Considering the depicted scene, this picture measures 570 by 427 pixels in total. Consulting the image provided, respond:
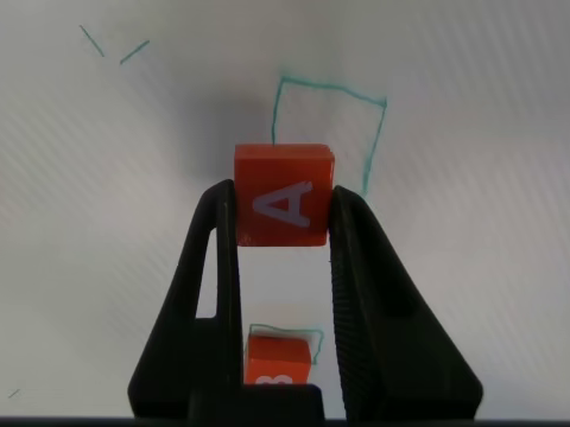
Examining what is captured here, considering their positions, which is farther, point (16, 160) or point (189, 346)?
point (16, 160)

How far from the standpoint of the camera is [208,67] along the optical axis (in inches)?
5.26

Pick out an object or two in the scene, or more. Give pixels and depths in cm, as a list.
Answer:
- green drawn square [331,119]: 14.6 cm
- block [283,195]: 11.6 cm

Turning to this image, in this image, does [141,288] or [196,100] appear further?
[141,288]

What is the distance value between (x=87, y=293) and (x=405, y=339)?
146 millimetres

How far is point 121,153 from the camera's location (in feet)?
0.469

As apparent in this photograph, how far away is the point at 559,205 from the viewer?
0.170m

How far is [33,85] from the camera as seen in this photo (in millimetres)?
129

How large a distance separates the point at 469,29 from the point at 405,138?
0.135 feet

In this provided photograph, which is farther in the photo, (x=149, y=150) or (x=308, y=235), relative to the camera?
(x=149, y=150)

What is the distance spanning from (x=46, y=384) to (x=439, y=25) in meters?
0.241

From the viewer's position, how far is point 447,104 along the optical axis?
14.8 centimetres

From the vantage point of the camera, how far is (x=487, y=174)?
16.1 centimetres

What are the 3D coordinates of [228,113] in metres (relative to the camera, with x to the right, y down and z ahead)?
(-0.021, -0.037, 0.141)

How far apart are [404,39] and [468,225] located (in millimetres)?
82

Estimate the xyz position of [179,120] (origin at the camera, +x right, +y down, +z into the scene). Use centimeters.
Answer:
(-3.9, -3.5, 14.0)

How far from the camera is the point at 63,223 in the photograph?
15.2cm

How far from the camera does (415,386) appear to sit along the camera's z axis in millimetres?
68
